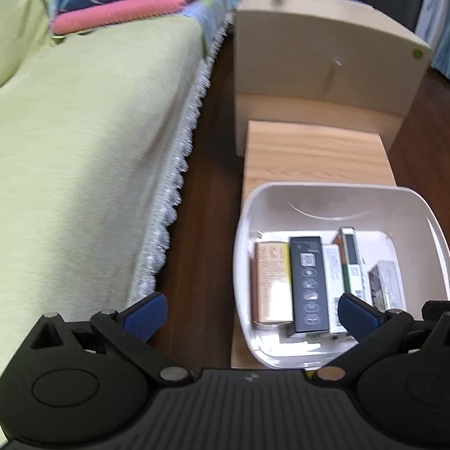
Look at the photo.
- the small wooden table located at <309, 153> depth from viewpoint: 52.5 centimeters
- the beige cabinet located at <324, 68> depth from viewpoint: 43.7 centimeters
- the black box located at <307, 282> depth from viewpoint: 32.0 centimeters
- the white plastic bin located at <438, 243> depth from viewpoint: 31.8 centimeters
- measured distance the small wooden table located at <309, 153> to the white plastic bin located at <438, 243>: 31.3 centimeters
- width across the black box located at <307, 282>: 4.3 centimeters
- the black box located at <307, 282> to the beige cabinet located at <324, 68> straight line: 40.8 centimeters
